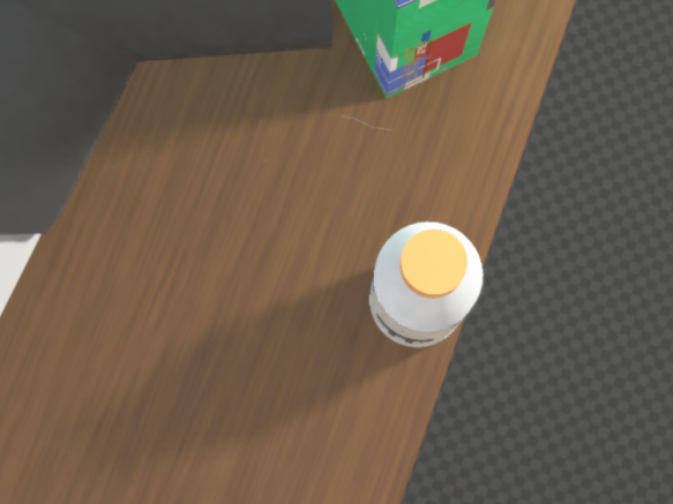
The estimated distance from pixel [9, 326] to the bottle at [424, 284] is 25.0cm.
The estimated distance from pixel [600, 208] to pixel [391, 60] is 107.0cm.
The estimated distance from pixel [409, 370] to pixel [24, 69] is 48.7cm.
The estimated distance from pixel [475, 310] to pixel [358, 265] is 96.6cm.
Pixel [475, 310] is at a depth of 164.8cm.
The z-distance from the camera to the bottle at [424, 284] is 57.2cm.
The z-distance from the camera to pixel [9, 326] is 69.3cm.
